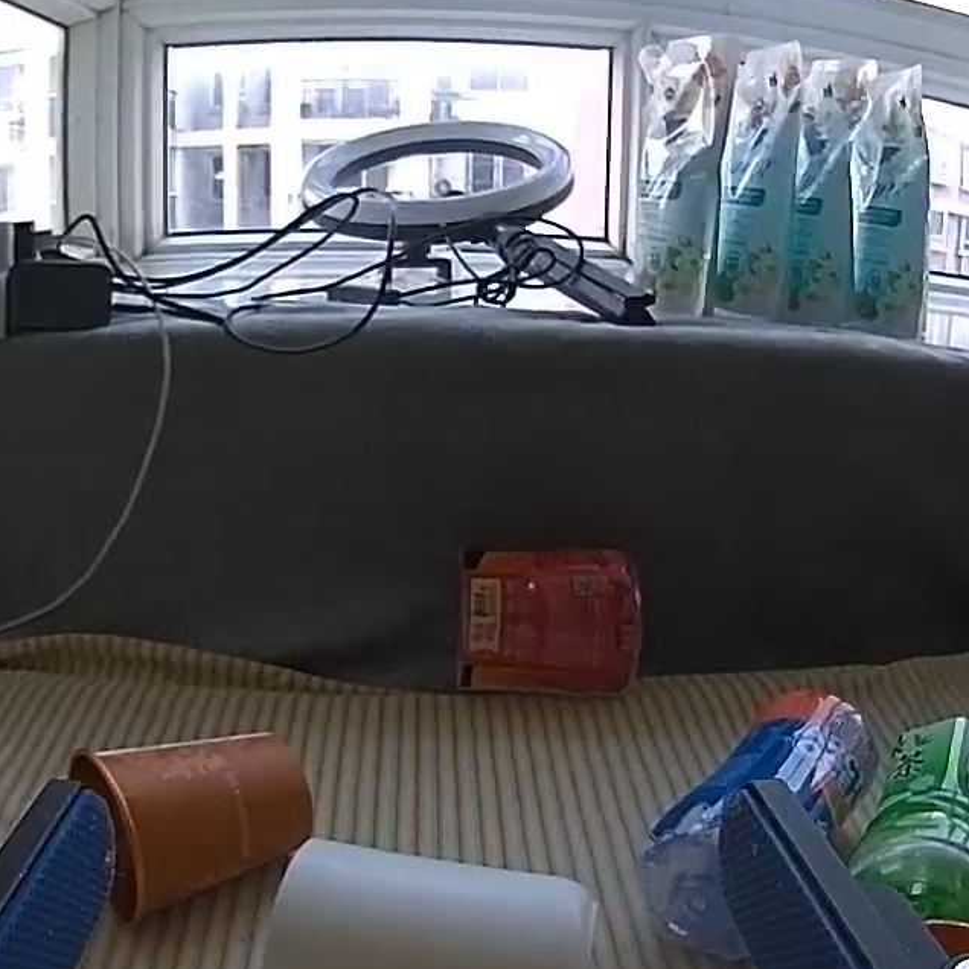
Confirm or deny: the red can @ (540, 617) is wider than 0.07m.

Yes.

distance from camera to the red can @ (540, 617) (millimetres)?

490mm.

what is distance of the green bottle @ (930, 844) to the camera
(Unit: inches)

11.3in.

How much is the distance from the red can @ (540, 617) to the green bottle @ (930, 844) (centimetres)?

24.5cm.

